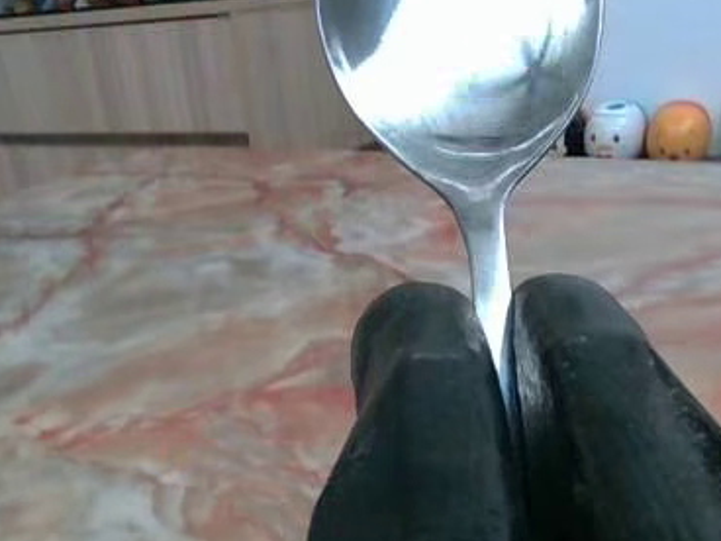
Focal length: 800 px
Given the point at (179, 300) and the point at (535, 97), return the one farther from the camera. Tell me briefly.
It would be the point at (179, 300).
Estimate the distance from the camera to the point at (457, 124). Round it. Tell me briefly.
Approximately 11 cm.
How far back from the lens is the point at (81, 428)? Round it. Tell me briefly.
Close to 37 cm.
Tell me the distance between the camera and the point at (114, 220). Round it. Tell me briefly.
About 73 cm from the camera.
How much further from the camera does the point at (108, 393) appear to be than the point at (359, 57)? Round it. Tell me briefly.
Approximately 29 cm.
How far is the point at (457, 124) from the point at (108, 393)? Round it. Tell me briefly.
It comes to 34 cm.
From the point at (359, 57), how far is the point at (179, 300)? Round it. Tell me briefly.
approx 42 cm
